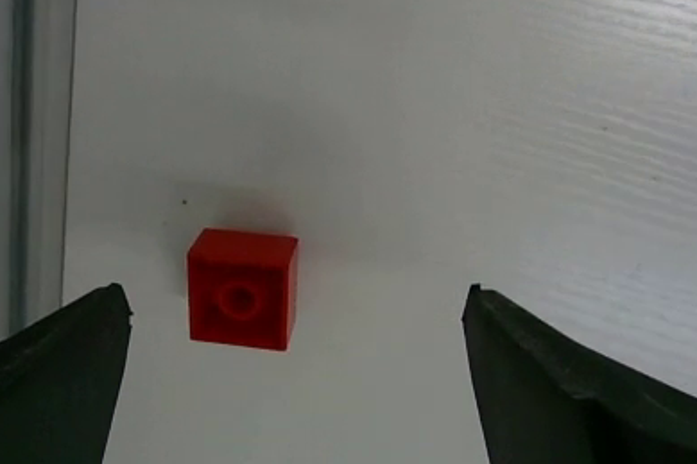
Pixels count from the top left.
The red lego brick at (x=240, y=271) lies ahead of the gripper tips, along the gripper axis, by 4.3cm.
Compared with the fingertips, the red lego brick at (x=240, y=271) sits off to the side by 1.9cm to the left.
